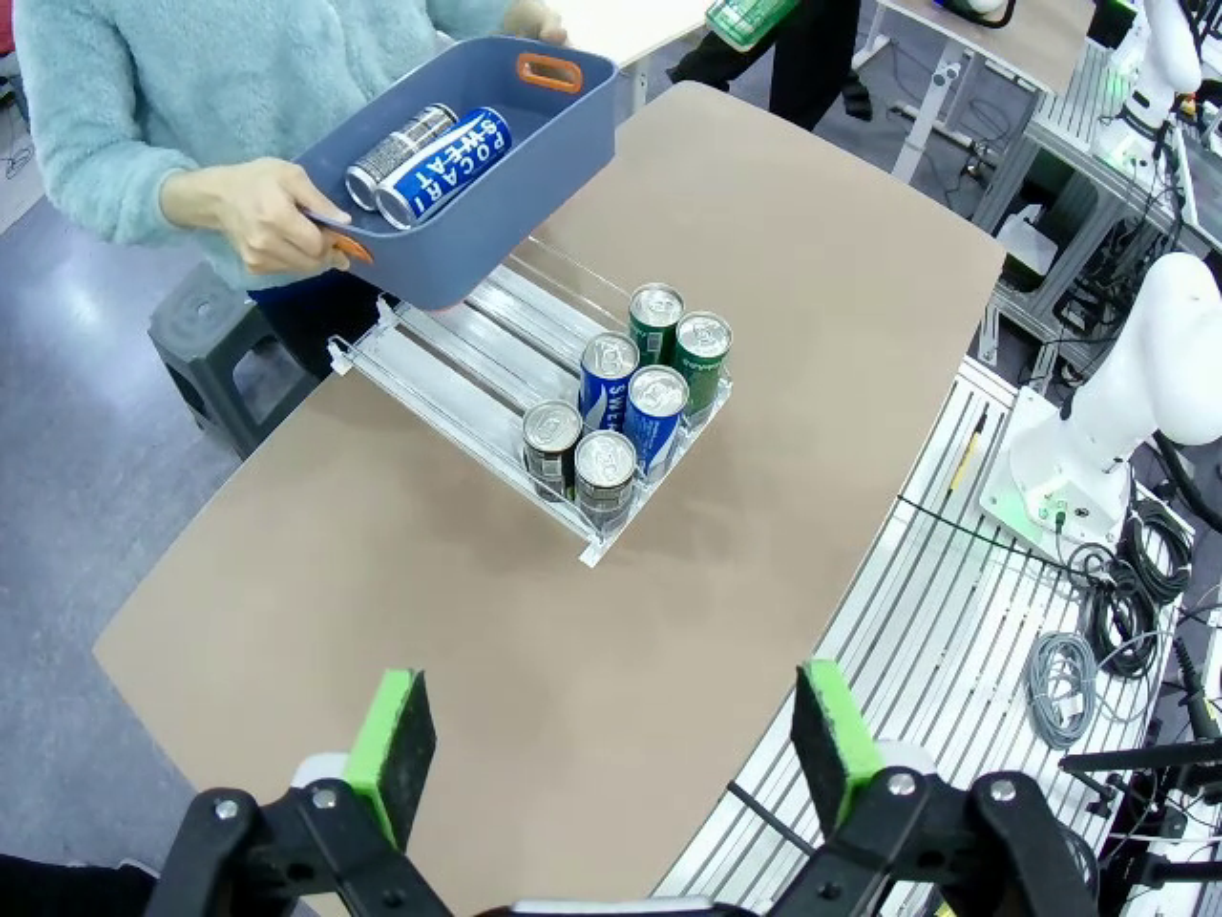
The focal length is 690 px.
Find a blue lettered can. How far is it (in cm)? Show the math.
Pixel: (613, 358)
Edge pixels: (582, 379), (627, 382)
Apparent size = √((627 - 582)² + (382 - 379)²) = 45 px
True size ≈ 4.1 cm
Distance from the camera = focal length × true size / apparent size = 690 × 4.1 / 45 = 62.9 cm
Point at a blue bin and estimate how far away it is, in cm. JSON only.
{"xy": [472, 224], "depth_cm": 52.9}
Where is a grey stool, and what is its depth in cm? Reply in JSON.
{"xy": [205, 325], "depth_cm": 132.3}
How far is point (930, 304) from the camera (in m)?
0.834
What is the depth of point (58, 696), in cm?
128.3
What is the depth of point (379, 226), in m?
0.586
